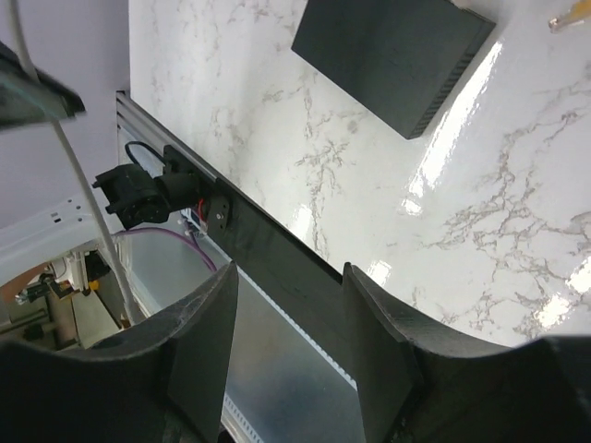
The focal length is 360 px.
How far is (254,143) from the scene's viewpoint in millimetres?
487

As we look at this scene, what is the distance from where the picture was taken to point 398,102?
0.30 metres

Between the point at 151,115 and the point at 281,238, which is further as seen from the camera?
the point at 151,115

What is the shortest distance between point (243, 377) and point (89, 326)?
207.10 inches

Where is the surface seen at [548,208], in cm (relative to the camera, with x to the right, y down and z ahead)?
(19.3, -1.1, 27.0)

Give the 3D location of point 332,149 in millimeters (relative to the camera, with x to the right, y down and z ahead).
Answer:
(43, -81, 398)

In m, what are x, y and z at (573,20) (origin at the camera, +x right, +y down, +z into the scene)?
(0.179, -0.129, 0.229)

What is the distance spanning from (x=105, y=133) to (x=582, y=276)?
84.5 cm

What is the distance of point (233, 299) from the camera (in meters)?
0.14

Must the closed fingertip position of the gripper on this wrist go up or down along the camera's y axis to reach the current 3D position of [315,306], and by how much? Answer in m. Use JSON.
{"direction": "down", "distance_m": 0.093}

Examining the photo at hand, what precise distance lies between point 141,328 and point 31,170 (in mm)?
812

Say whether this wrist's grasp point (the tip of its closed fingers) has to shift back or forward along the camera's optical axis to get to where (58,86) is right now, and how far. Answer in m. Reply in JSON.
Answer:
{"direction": "forward", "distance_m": 0.072}

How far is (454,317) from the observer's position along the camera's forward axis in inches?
13.81

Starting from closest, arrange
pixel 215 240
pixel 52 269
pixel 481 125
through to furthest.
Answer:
pixel 481 125 < pixel 215 240 < pixel 52 269

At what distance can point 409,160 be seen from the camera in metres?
0.34

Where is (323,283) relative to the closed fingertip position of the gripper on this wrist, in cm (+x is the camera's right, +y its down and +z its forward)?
(4.0, 5.8, 31.6)

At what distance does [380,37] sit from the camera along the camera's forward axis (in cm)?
29.8

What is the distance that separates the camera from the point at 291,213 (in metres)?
0.47

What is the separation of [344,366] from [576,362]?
18.96 inches

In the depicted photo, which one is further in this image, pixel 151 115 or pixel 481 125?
pixel 151 115

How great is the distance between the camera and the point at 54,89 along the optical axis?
21.7 centimetres

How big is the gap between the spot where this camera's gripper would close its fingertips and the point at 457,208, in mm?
227

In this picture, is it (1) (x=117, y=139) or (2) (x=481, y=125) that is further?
(1) (x=117, y=139)

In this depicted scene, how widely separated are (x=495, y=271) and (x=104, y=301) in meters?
5.02

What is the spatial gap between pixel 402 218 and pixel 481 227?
2.95 inches

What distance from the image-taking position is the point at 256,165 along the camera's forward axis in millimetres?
498

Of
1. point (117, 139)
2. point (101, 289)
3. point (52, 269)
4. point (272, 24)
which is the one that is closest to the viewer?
point (272, 24)
